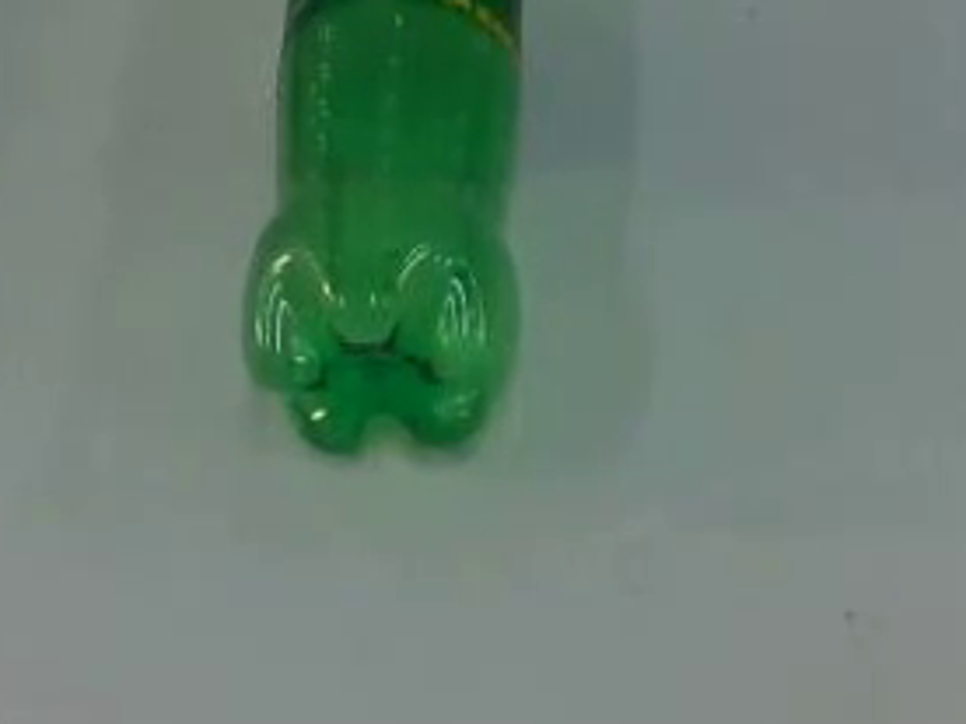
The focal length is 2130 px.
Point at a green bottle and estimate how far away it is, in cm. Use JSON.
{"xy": [383, 292], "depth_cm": 45.4}
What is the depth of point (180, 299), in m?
0.524
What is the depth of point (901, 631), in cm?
45.0
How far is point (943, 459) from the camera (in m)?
0.478
